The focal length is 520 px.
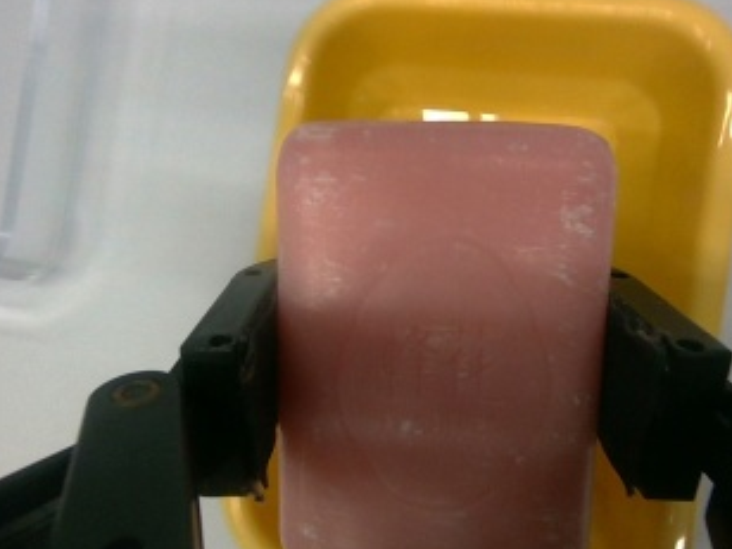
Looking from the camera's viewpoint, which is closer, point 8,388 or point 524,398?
point 524,398

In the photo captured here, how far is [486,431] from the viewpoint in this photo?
0.070 metres

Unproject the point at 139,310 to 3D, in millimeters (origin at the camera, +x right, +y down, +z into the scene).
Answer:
(-68, 11, 157)

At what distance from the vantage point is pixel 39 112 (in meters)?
0.167

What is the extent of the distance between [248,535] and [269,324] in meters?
0.057

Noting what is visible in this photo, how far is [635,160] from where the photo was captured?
120 mm

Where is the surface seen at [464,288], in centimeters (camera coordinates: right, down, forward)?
(1.3, 0.2, 6.7)

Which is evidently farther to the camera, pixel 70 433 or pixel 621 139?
pixel 70 433

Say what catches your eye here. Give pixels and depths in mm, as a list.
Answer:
- yellow soap dish (692,146): 103 mm
- pink soap bar (438,336): 68 mm

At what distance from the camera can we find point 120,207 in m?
0.160

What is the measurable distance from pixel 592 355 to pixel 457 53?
7.9 cm

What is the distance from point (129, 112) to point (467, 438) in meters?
0.145

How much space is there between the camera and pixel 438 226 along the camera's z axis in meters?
0.067

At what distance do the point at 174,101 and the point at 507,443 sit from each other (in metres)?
0.139

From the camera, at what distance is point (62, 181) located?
6.46 inches

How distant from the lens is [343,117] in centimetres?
12.5

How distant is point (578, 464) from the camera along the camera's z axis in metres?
0.072
